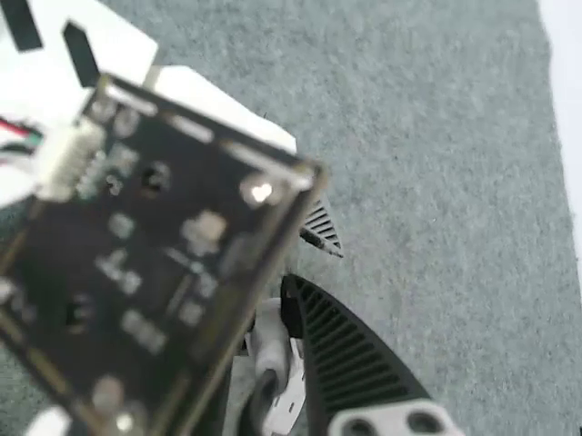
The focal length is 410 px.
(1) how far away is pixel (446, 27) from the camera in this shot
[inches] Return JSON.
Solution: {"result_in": 15.0}
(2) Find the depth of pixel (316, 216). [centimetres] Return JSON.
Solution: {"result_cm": 17.6}
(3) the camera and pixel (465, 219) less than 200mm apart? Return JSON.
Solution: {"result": false}
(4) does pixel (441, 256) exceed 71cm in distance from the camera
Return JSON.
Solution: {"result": false}
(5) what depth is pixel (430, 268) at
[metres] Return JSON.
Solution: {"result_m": 0.351}
